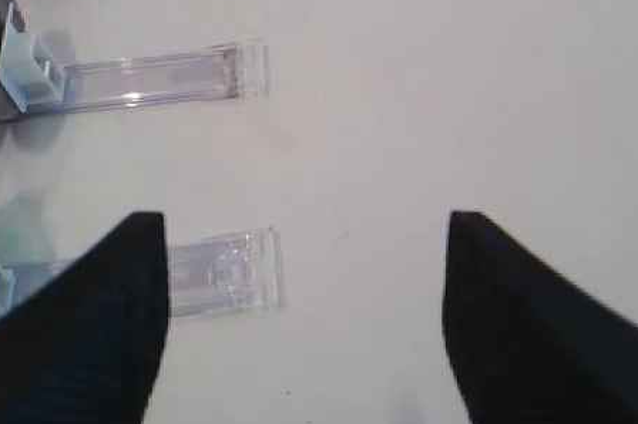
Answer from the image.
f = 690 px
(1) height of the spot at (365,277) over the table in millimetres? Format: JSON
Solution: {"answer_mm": 0}
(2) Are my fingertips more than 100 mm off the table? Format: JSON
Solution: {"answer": true}
